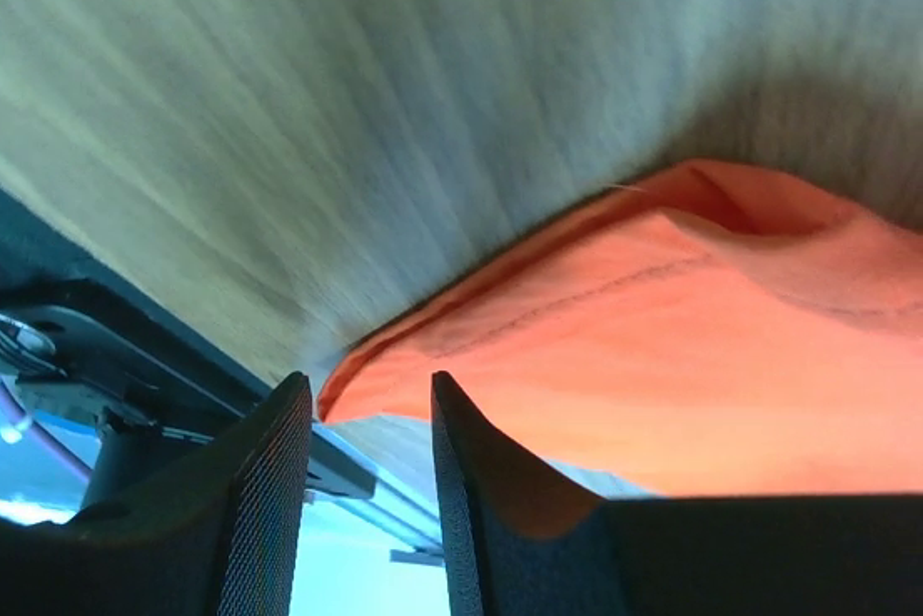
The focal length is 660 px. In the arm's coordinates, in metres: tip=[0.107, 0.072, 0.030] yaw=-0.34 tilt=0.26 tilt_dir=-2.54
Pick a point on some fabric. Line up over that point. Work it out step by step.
Fabric: pixel (710, 329)
Where the gripper would land: (377, 338)
Offset right in the image ≈ 0.065 m
Offset up in the image ≈ 0.025 m
Image right, in the arm's axes = (cos(yaw), sin(yaw)) = (cos(-0.34), sin(-0.34)) = (0.943, -0.333)
Image up, in the arm's axes = (-sin(yaw), cos(yaw)) = (0.333, 0.943)
Move = offset right * image right + offset up * image up = 0.065 * (0.943, -0.333) + 0.025 * (0.333, 0.943) = (0.070, 0.002) m
New position = tip + move = (0.107, 0.072) + (0.070, 0.002) = (0.177, 0.074) m
Length of the move = sqrt(0.070^2 + 0.002^2) = 0.070 m
Lined up before the move (within 0.02 m)? 0.070 >= 0.02, so no
